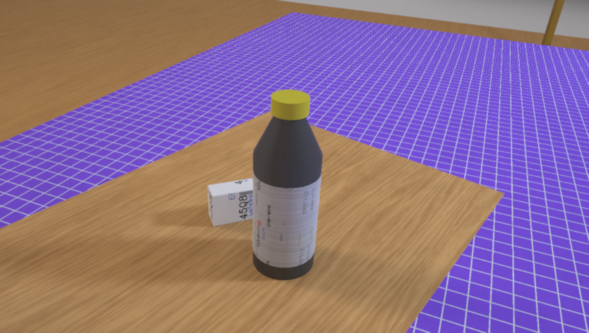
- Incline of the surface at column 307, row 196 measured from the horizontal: 90°
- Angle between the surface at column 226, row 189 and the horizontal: 1°
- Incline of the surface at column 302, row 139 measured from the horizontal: 64°
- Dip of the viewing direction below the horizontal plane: 30°
